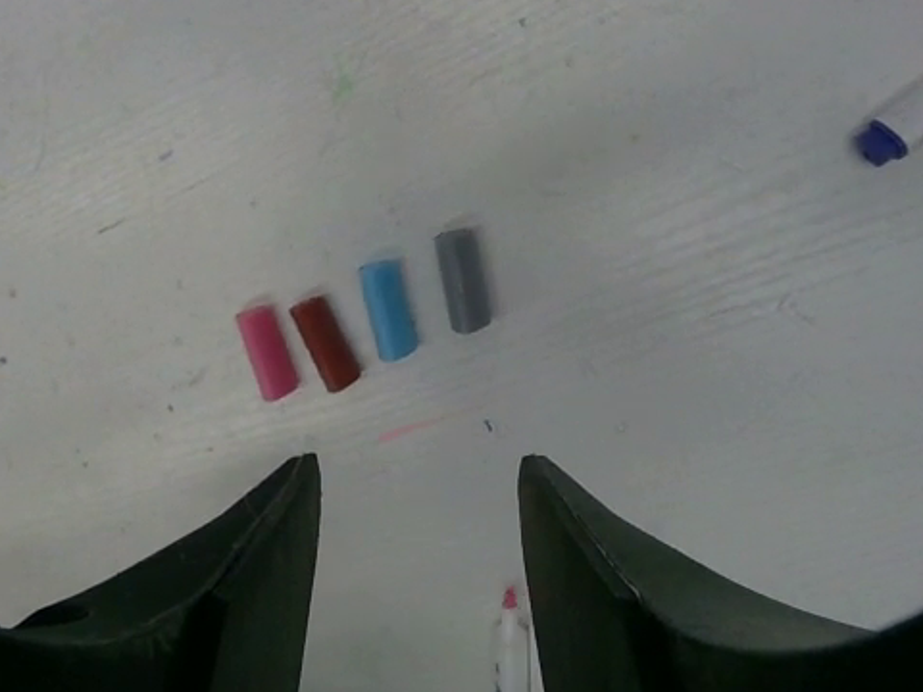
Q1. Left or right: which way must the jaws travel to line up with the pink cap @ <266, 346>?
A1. Left

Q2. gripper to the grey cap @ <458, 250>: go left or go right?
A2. Right

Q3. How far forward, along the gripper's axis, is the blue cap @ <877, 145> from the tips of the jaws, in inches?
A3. 3.5 inches

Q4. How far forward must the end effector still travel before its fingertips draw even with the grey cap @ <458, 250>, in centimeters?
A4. 8.4 centimeters

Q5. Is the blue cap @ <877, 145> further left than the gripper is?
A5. No

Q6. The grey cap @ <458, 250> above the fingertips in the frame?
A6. Yes

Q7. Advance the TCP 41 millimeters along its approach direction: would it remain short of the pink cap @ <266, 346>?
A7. Yes

